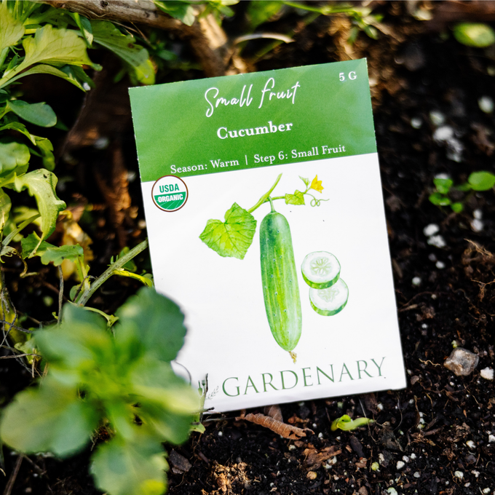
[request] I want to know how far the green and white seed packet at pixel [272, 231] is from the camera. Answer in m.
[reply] The camera is 0.23 meters from the green and white seed packet at pixel [272, 231].
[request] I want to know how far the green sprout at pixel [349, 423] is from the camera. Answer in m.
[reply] The camera is 0.23 meters from the green sprout at pixel [349, 423].
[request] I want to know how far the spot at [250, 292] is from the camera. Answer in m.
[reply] The camera is 0.23 meters from the spot at [250, 292].
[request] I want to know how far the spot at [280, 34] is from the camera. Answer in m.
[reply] The camera is 0.26 meters from the spot at [280, 34].
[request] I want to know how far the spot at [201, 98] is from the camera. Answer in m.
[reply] The camera is 0.23 meters from the spot at [201, 98].
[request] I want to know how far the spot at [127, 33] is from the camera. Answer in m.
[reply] The camera is 0.23 meters from the spot at [127, 33].
